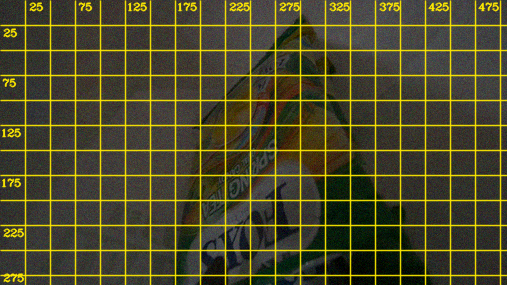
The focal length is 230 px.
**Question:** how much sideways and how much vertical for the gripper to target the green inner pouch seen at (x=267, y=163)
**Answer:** left: 4 mm and up: 21 mm

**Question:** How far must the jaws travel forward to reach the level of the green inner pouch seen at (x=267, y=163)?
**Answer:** 40 mm

